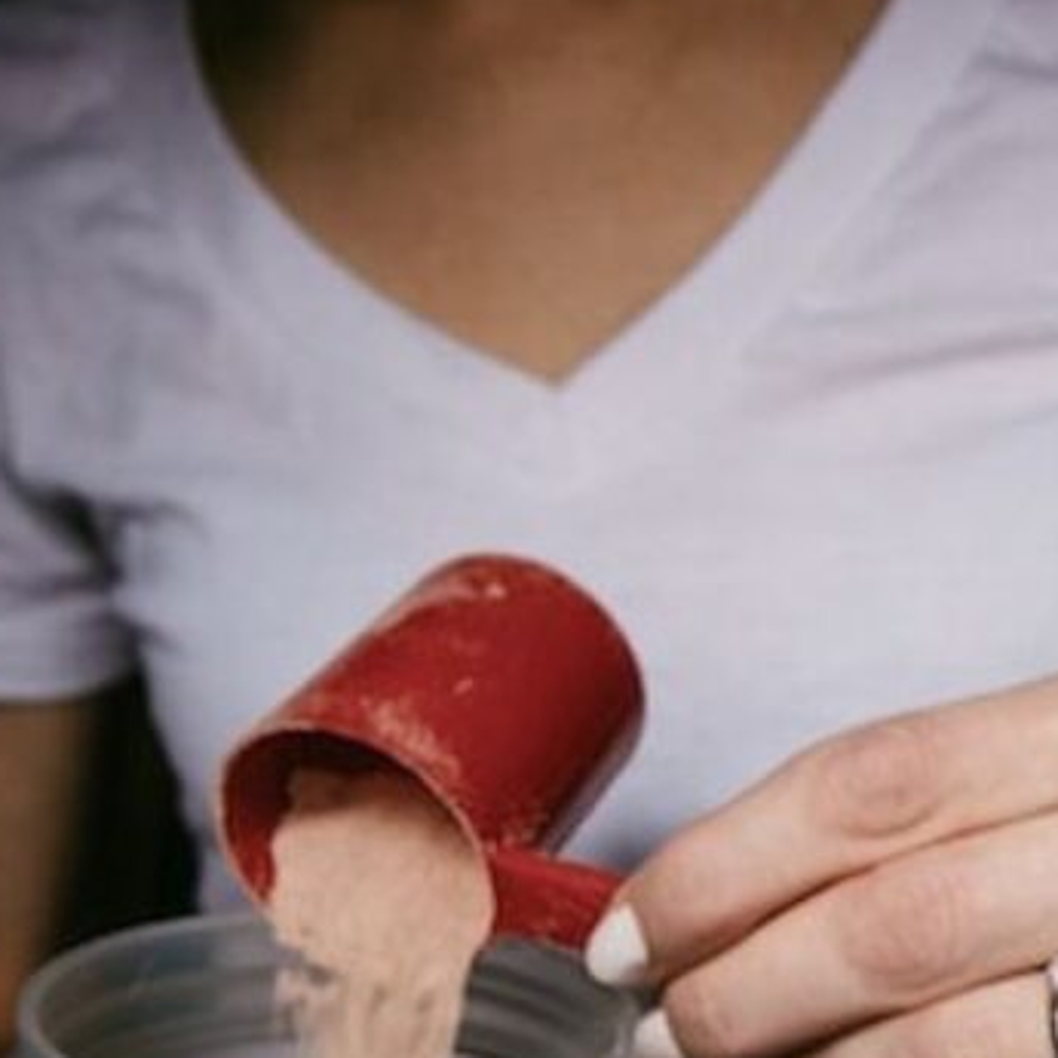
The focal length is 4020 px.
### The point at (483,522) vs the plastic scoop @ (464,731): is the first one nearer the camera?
no

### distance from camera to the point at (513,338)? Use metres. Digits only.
0.764

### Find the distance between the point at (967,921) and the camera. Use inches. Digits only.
21.3

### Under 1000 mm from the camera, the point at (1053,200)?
yes

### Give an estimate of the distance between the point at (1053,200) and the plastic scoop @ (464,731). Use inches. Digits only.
9.4

